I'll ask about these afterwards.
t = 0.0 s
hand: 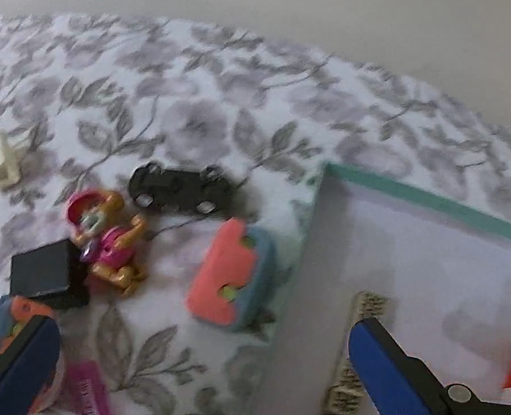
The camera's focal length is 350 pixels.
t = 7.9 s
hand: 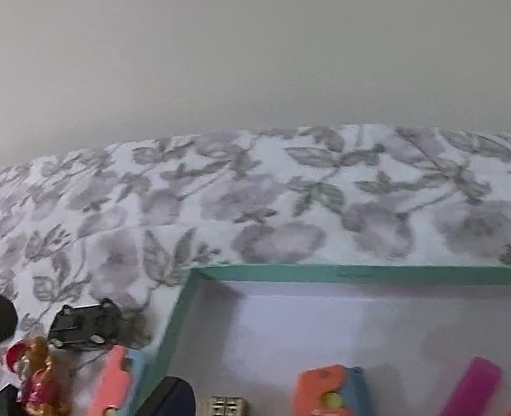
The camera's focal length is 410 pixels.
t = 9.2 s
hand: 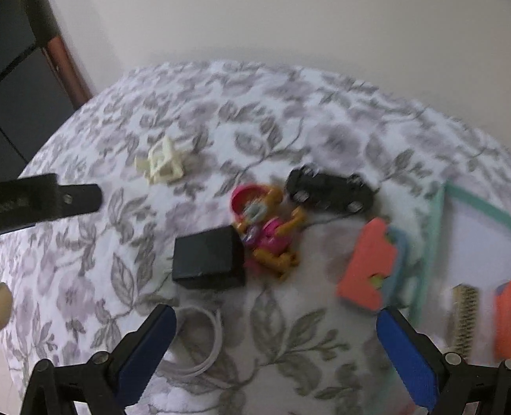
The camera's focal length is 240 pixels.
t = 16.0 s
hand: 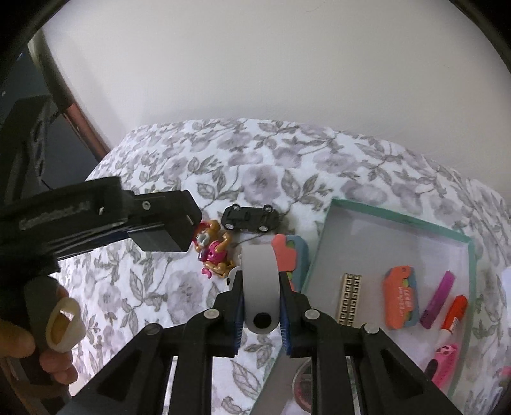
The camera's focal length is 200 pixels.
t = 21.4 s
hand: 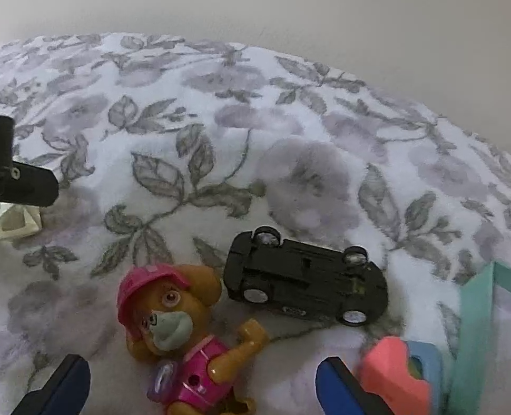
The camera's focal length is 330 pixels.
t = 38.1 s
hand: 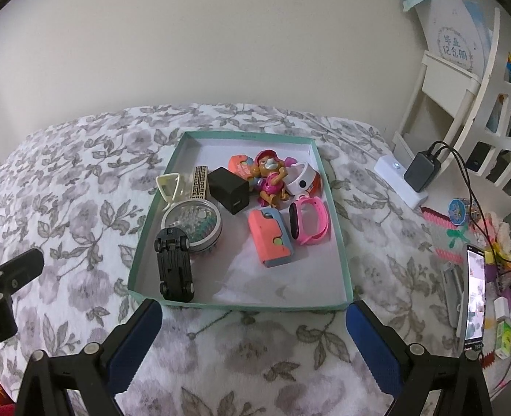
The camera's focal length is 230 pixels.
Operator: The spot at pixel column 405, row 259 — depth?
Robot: 27 cm.
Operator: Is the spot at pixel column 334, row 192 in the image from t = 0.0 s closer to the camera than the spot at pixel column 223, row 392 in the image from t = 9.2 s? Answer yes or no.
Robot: No.
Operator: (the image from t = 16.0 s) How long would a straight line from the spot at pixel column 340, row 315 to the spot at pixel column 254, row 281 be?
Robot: 12 cm.
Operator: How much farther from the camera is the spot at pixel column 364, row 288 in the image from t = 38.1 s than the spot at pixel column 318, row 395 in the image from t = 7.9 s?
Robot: 4 cm.
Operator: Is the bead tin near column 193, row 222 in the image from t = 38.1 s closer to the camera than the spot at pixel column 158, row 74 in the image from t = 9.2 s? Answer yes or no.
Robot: Yes.
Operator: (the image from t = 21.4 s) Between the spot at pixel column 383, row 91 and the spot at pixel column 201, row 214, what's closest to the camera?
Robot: The spot at pixel column 201, row 214.
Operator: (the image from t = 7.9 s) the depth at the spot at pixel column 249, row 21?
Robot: 38 cm.
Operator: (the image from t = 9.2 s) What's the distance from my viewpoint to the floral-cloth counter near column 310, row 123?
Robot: 26 cm.
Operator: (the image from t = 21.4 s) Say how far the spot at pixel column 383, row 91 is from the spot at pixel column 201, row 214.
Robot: 24 cm.
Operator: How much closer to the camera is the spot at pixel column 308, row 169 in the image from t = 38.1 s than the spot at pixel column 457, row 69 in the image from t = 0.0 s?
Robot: 6 cm.
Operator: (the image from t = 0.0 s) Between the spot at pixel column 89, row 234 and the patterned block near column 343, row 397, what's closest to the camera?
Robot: The patterned block near column 343, row 397.
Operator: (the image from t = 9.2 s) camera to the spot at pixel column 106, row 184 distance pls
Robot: 28 cm.
